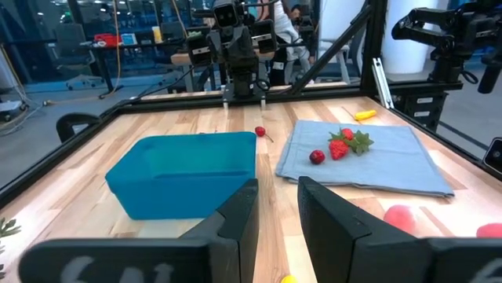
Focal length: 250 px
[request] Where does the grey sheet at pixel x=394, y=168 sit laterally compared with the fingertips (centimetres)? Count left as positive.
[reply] -21.0
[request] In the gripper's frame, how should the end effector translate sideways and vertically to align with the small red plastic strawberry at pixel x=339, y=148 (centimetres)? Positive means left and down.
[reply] (-13.6, 10.2)
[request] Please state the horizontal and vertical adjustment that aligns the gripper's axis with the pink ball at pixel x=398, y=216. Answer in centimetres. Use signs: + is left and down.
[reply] (-15.2, 11.8)
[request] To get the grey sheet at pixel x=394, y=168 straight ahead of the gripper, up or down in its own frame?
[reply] down
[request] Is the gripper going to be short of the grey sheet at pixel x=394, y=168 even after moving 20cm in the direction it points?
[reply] Yes
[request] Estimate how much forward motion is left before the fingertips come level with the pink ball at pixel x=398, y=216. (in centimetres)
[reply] 14.3
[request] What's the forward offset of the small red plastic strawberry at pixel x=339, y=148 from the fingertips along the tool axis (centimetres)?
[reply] 31.2
